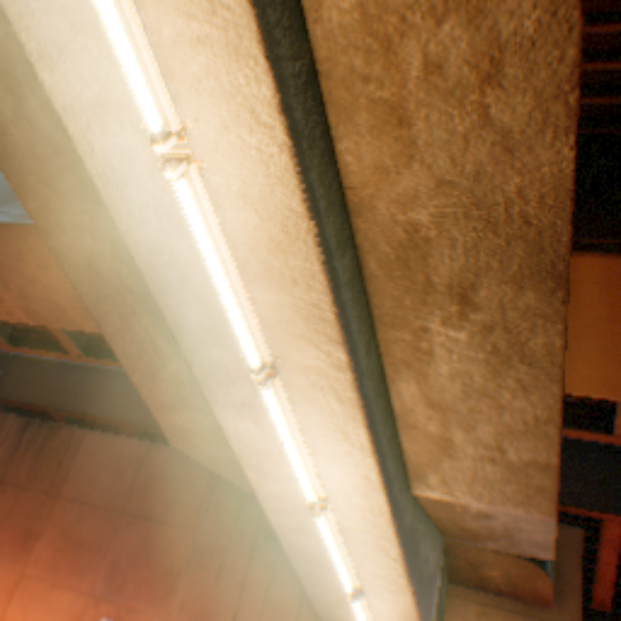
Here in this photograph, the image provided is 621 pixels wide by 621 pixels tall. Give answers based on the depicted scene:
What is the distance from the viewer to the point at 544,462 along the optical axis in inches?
311

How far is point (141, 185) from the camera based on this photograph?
197 inches

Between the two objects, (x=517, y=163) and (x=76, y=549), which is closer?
(x=517, y=163)

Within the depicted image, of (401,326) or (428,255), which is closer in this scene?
(428,255)

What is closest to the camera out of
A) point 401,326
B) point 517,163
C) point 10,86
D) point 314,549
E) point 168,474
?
point 517,163

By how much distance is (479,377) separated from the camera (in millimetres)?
7027

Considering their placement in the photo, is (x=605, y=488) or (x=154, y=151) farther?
(x=605, y=488)

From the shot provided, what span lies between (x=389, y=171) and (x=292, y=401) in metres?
2.44

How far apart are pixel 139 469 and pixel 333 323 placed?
408 inches

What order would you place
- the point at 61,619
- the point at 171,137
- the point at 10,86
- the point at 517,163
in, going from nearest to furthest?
1. the point at 171,137
2. the point at 517,163
3. the point at 10,86
4. the point at 61,619

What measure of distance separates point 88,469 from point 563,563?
8.36 metres

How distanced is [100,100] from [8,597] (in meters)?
12.2

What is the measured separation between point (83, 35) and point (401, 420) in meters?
5.12

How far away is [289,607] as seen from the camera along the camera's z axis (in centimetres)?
1317

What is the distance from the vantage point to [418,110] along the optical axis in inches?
190

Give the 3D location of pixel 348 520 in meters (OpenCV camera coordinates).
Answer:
(0.31, 2.16, 8.70)

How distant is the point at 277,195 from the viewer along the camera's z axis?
4793mm

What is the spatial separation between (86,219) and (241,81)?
2.94 m

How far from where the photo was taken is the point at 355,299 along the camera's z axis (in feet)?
20.2

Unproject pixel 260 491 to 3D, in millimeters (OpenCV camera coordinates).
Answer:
(-609, 1921, 8744)

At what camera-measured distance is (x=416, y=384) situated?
7.37 m

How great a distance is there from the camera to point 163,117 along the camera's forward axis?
4.42 metres

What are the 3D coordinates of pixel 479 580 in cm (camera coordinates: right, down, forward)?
(235, 395, 1284)
